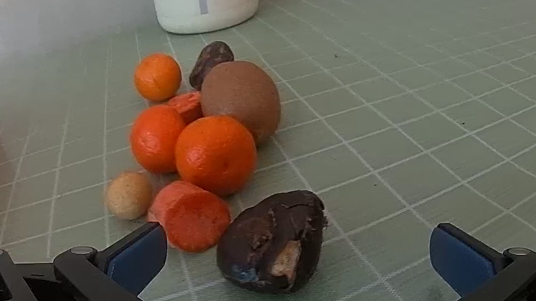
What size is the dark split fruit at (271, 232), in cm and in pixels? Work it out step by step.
Physical span ≈ 4.1 cm
Edges: (259, 292), (280, 192)
Apparent span = √((280 − 259)² + (292 − 192)²) = 102 px
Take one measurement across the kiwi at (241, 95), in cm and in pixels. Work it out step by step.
Physical span ≈ 5.4 cm
Edges: (205, 76), (281, 116)
Apparent span = √((281 − 205)² + (116 − 76)²) = 86 px
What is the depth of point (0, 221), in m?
0.203
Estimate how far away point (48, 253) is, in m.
0.182
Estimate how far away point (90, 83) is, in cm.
36.8
